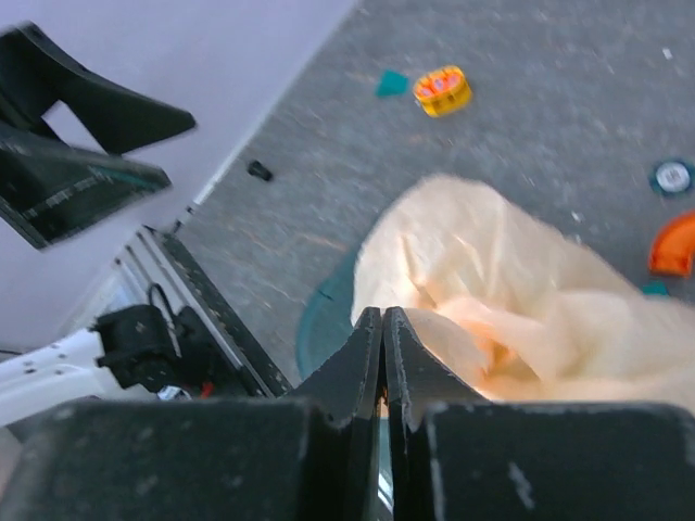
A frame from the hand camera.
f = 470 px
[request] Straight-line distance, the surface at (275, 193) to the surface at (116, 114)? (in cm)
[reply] Approximately 34.8 centimeters.
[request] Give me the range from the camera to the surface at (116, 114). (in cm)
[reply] Approximately 35.6 centimeters.
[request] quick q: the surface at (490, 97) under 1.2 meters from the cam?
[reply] Yes.
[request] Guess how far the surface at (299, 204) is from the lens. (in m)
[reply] Approximately 0.665 meters.
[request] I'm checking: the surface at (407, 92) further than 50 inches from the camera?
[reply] No.
